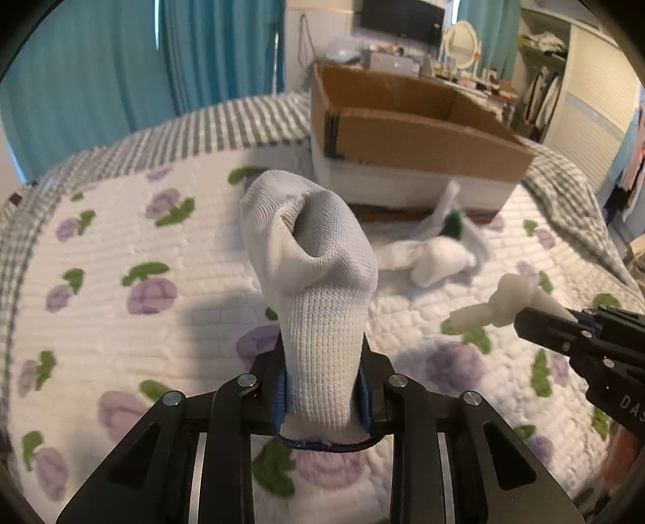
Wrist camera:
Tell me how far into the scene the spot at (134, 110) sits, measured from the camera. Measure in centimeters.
About 88.4 centimeters.
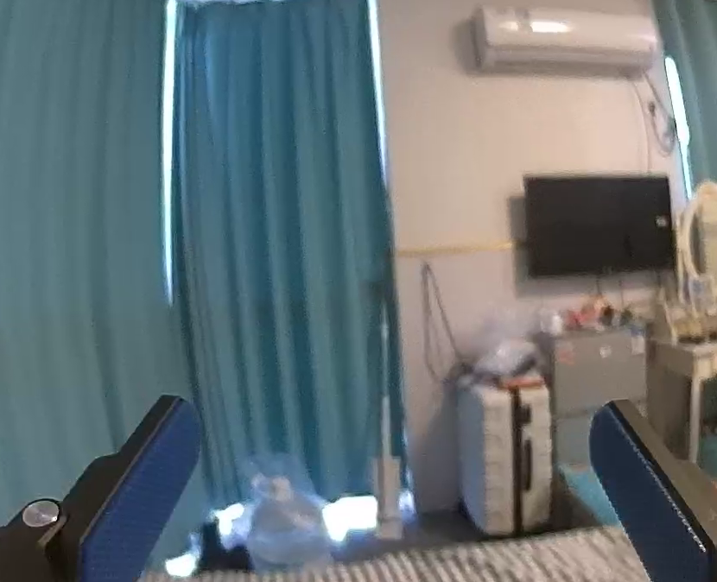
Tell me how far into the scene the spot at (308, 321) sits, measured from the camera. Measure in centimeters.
About 226.2 centimeters.
